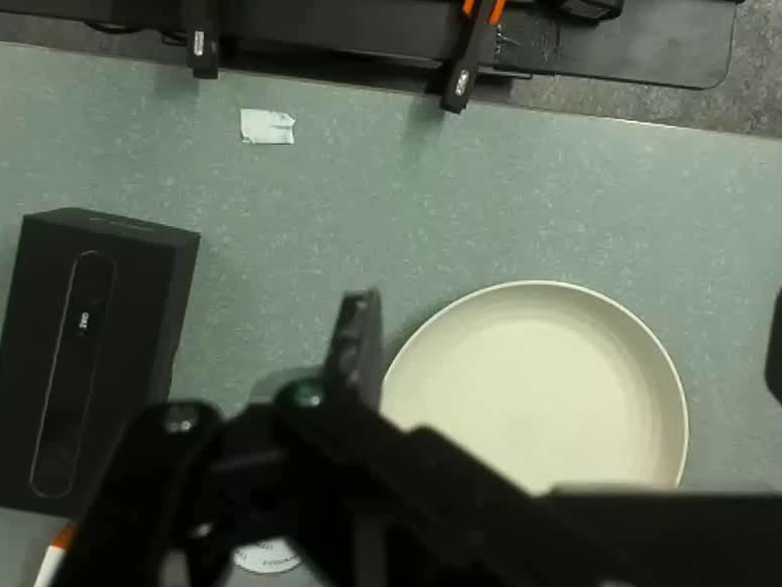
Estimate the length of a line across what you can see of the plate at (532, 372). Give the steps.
Real size ≈ 23.6 cm
Opposite edges: (425, 323), (686, 454)
Size in pixels = √((686 − 425)² + (454 − 323)²) = 292 px
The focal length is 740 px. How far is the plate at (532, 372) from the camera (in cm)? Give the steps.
Distance = focal length × real size / size in pixels = 740 × 23.6 / 292 = 59.8 cm
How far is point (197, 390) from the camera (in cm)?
58.9
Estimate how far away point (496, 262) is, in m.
0.598
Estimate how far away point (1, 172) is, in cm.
56.0
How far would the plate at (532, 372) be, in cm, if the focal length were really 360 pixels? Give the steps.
Distance = focal length × real size / size in pixels = 360 × 23.6 / 292 = 29.1 cm
